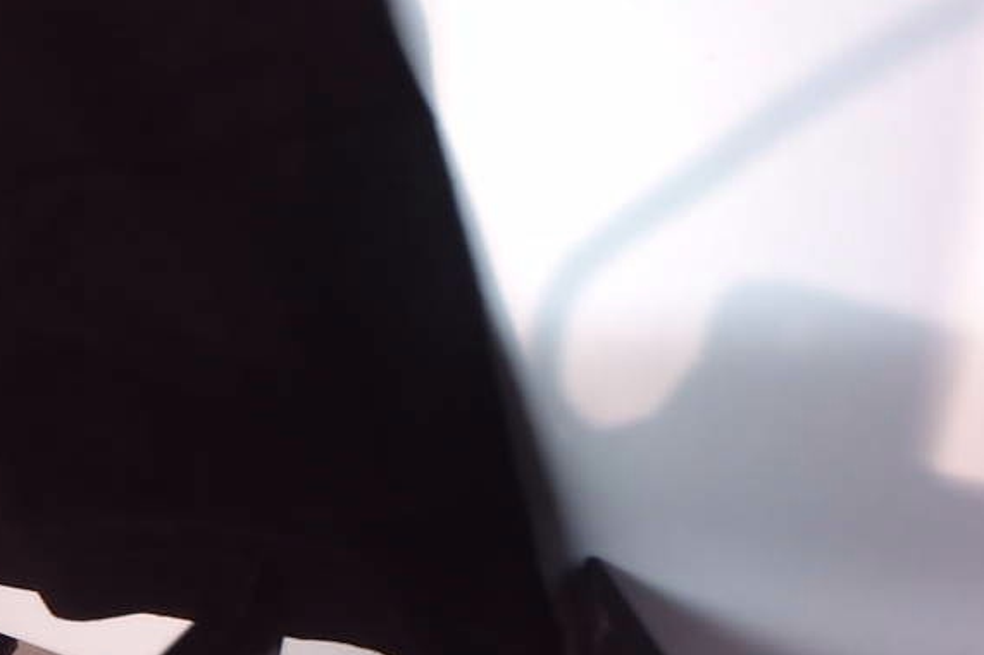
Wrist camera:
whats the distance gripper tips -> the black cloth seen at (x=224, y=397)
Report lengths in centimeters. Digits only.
4.6
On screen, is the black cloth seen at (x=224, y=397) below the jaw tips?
no
